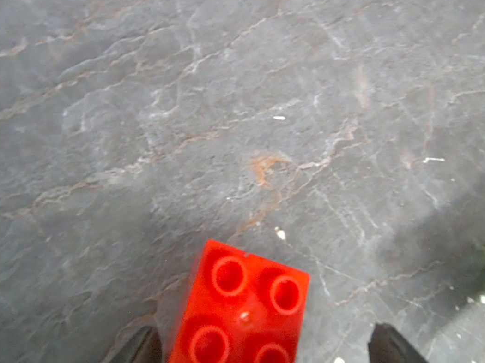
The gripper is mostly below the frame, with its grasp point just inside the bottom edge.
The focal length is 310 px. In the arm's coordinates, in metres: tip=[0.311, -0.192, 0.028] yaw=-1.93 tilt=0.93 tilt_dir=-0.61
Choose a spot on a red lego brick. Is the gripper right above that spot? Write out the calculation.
Red lego brick: pixel (238, 334)
Going straight down, the gripper lands at: (265, 352)
Gap right in the image ≈ -0.014 m
Gap up in the image ≈ 0.005 m
Image right, in the arm's axes = (cos(yaw), sin(yaw)) = (cos(-1.93), sin(-1.93)) = (-0.352, -0.936)
Image up, in the arm's axes = (-sin(yaw), cos(yaw)) = (0.936, -0.352)
Move = gap right × image right + gap up × image up = -0.014 × (-0.352, -0.936) + 0.005 × (0.936, -0.352) = (0.010, 0.011) m
Goal = tip + move = (0.311, -0.192) + (0.010, 0.011) = (0.321, -0.181) m
Length of the move = √(0.010² + 0.011²) = 0.015 m
Lined up (within 0.02 m)? 0.015 < 0.02, so yes
